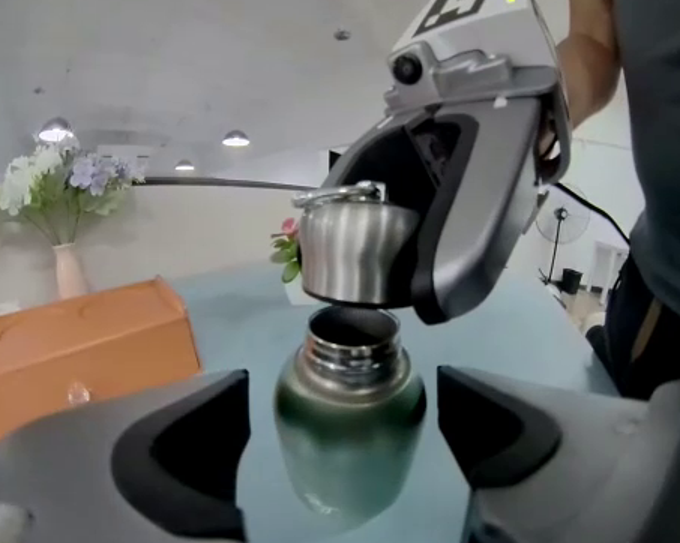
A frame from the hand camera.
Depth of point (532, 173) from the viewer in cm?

approx. 7.7 cm

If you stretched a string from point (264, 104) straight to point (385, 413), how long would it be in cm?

approx. 490.0 cm

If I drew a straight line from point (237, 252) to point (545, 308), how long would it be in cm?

approx. 81.0 cm

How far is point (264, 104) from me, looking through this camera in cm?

approx. 351.6 cm

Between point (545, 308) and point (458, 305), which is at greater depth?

point (545, 308)

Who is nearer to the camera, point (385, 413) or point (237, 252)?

point (385, 413)

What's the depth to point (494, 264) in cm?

approx. 7.5 cm

